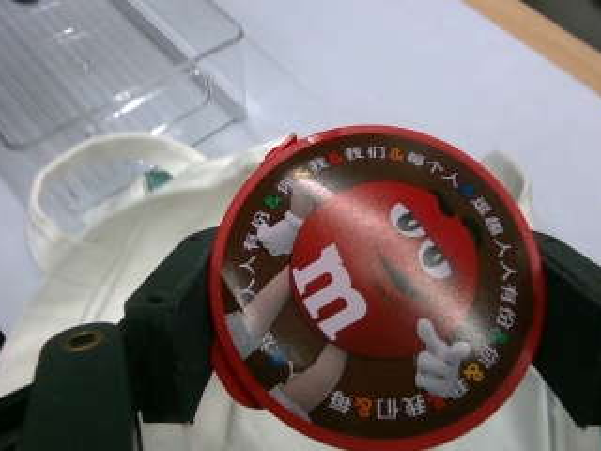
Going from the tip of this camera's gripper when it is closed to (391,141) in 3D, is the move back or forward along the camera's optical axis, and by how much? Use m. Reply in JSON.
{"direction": "back", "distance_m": 0.038}

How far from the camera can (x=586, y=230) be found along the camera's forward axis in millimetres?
301

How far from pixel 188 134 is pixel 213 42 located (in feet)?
0.350

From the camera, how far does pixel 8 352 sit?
0.206 m

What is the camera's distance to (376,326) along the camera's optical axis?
6.6cm

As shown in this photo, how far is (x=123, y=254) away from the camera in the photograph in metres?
0.230

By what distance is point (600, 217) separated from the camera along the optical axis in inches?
12.10

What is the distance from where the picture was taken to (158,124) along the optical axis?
0.325m

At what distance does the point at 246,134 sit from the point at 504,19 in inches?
13.34

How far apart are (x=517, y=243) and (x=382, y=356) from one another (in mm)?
31

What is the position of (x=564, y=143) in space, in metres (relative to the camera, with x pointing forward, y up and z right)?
(0.341, 0.072, 0.232)

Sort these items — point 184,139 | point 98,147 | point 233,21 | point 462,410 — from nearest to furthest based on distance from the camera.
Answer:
point 462,410
point 98,147
point 233,21
point 184,139

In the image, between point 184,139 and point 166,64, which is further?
point 166,64

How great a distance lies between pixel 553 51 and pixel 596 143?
145 millimetres

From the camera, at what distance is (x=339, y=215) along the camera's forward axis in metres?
0.071

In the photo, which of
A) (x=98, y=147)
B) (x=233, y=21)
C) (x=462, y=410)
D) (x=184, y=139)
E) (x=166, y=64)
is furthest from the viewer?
(x=166, y=64)

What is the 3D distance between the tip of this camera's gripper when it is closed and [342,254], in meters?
0.043

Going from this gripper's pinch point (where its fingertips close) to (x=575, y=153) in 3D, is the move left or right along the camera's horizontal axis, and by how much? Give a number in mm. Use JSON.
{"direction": "right", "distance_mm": 222}

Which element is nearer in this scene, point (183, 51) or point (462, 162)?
point (462, 162)

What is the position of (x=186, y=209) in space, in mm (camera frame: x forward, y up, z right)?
(229, 9, -62)

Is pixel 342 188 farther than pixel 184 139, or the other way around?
pixel 184 139

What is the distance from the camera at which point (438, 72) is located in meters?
0.373

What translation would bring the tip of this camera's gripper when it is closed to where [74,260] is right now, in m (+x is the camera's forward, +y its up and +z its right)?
(0.103, -0.011, -0.131)

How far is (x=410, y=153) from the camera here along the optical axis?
0.073 meters

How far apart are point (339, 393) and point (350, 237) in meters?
0.026

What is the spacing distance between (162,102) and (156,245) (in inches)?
6.05

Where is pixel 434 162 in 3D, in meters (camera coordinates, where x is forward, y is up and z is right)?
(0.072, 0.011, 0.024)
